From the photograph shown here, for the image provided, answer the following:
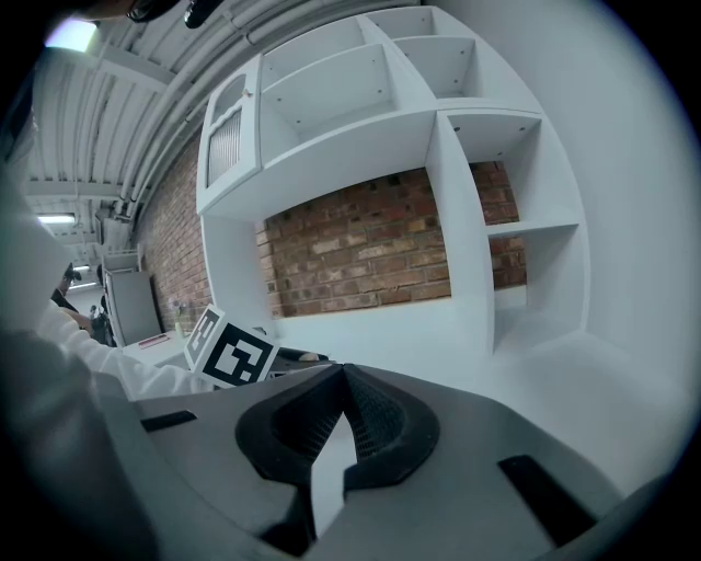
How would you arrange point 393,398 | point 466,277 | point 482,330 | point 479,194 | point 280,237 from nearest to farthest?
1. point 393,398
2. point 482,330
3. point 466,277
4. point 479,194
5. point 280,237

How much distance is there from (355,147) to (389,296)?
1.537 ft

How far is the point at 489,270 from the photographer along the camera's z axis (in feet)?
0.767

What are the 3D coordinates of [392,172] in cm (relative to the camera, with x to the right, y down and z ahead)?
(13.6, -34.0, 45.7)

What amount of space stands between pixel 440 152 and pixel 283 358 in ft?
1.614

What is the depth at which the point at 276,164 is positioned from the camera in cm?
32.1

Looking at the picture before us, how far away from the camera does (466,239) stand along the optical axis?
11.50 inches

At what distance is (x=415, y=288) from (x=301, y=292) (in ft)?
1.494

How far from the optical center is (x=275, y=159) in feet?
1.030

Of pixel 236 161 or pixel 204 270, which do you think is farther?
pixel 204 270

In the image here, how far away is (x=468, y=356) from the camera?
29.0 centimetres

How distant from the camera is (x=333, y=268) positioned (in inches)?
24.91

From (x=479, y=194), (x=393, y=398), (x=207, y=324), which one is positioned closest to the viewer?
(x=393, y=398)

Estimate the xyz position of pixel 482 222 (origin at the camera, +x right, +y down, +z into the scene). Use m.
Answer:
(0.223, -0.097, 0.226)

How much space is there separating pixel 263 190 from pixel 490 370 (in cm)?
69.0

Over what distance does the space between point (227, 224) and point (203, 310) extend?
87.4 cm

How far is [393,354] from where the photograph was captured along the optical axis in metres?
0.384

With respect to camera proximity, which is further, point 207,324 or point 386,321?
point 386,321

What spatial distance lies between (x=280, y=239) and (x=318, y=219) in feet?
0.645

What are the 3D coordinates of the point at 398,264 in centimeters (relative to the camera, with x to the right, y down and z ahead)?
(17.0, -5.6, 56.3)

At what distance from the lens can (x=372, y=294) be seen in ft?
1.974

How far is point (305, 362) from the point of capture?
21.4 cm
